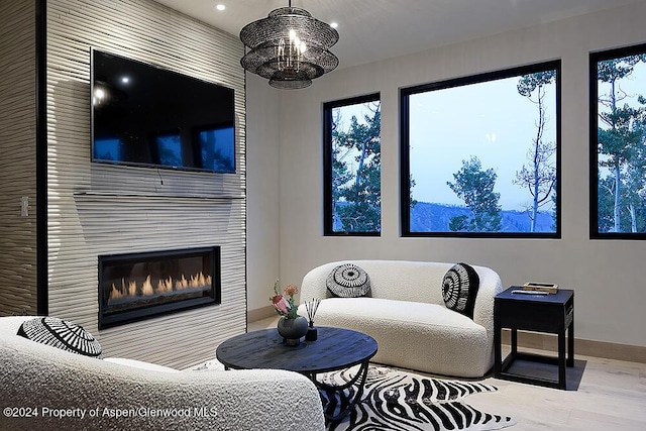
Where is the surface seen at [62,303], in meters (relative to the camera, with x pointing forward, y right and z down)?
(2.89, -1.65, 0.55)

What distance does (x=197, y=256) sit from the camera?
3.89m

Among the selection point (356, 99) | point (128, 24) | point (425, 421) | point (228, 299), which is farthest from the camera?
point (356, 99)

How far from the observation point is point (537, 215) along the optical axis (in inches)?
164

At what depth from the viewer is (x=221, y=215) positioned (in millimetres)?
4051

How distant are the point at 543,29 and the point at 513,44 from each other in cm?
27

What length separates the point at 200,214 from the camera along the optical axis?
386 cm

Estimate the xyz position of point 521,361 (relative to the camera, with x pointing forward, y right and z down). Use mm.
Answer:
(3635, 1574, 1162)

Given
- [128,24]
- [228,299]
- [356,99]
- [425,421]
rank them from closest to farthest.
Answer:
[425,421]
[128,24]
[228,299]
[356,99]

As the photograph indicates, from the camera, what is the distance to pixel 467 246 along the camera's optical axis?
442 cm

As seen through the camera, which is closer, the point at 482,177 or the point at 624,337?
the point at 624,337

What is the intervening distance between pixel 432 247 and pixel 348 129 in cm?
171

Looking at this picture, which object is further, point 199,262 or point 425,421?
point 199,262

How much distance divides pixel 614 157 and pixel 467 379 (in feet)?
7.30

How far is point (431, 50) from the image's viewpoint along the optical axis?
463cm

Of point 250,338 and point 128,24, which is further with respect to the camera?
point 128,24

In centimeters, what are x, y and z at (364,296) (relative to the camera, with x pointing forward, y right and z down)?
(427, 39, 75)

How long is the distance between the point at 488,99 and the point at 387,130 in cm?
106

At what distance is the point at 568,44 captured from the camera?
391 centimetres

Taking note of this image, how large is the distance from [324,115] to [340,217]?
4.04ft

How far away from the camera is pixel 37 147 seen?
2.85m

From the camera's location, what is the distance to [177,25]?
3709 millimetres

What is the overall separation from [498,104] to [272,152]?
259 centimetres
